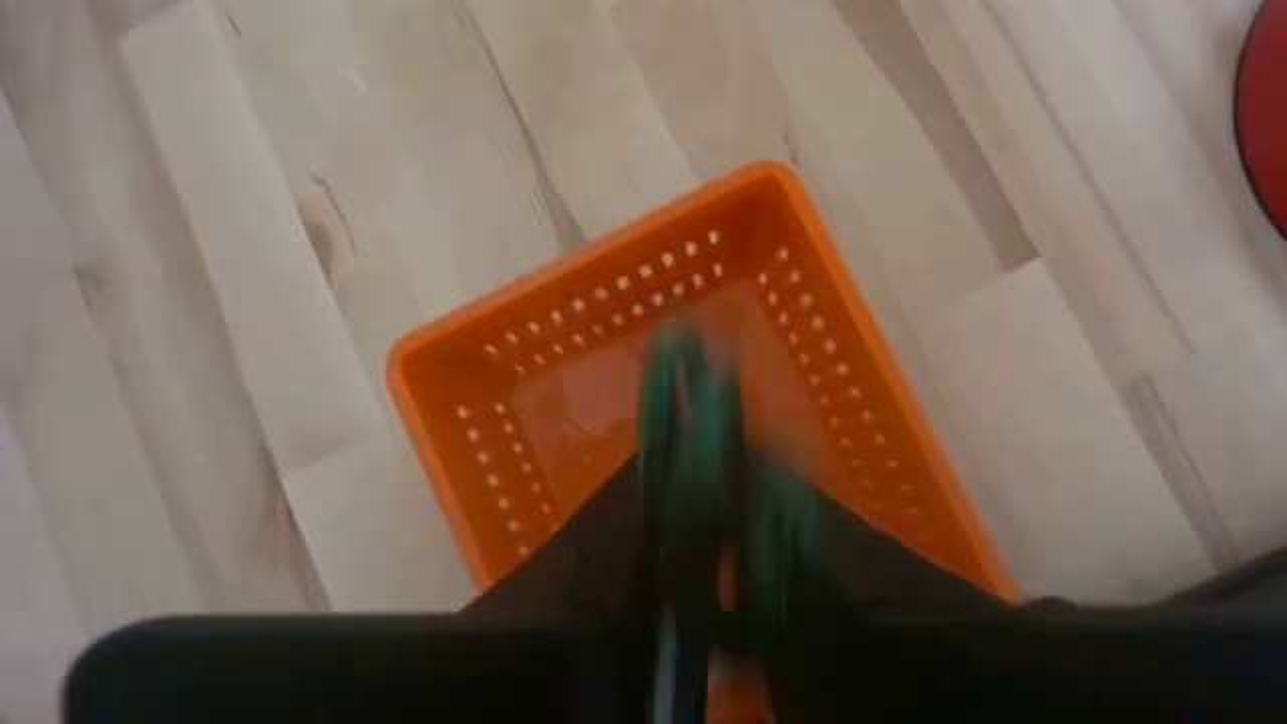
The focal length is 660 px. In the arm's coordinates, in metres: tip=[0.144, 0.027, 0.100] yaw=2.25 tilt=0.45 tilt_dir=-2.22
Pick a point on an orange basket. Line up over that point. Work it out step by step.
Orange basket: pixel (584, 403)
Where the gripper would land: (708, 445)
Offset right in the image ≈ -0.042 m
Offset up in the image ≈ 0.015 m
Image right, in the arm's axes = (cos(yaw), sin(yaw)) = (cos(2.25), sin(2.25)) = (-0.628, 0.778)
Image up, in the arm's axes = (-sin(yaw), cos(yaw)) = (-0.778, -0.628)
Move = offset right × image right + offset up × image up = -0.042 × (-0.628, 0.778) + 0.015 × (-0.778, -0.628) = (0.015, -0.042) m
Target = tip + move = (0.144, 0.027) + (0.015, -0.042) = (0.159, -0.015) m
Length of the move = √(0.015² + (-0.042)²) = 0.045 m
Lined up before the move (within 0.02 m)? 0.045 ≥ 0.02, so no
